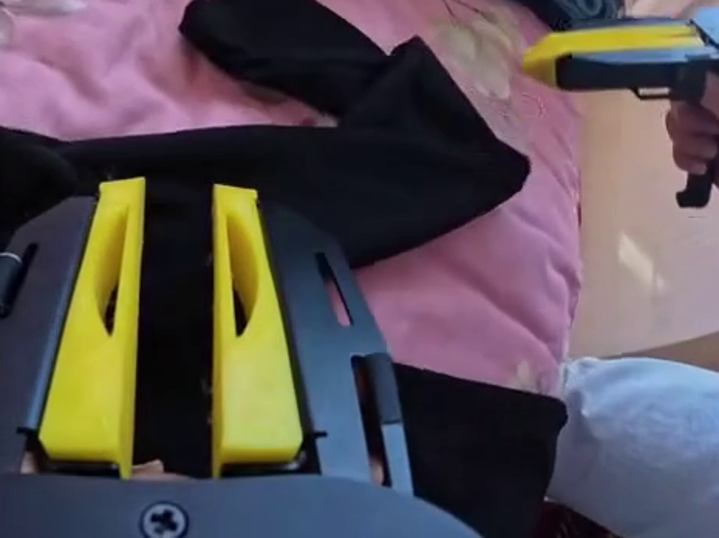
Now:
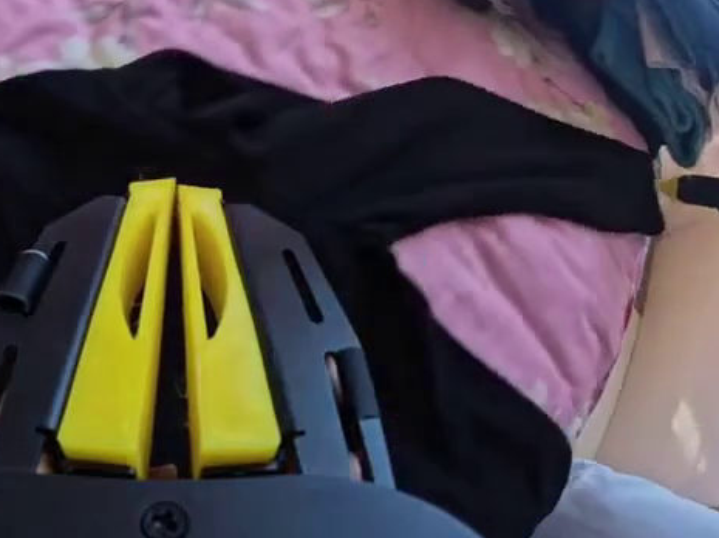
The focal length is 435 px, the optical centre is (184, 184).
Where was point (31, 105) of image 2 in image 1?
out of view
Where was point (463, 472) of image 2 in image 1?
[465, 502]
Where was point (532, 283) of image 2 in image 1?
[492, 260]
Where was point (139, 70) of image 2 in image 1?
out of view
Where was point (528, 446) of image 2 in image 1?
[524, 439]
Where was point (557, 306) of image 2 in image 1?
[521, 272]
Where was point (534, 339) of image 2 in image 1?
[506, 321]
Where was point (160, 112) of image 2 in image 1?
out of view
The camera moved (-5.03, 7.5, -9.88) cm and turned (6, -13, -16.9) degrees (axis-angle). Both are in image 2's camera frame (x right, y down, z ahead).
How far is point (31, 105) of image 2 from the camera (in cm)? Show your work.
Same point in image 1: out of view, so can't triangulate
Depth by eye ~ 31.7 cm
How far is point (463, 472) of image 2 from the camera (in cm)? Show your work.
Same point in image 1: (465, 502)
Lens distortion: too large to triangulate
Depth by eye ~ 24.7 cm
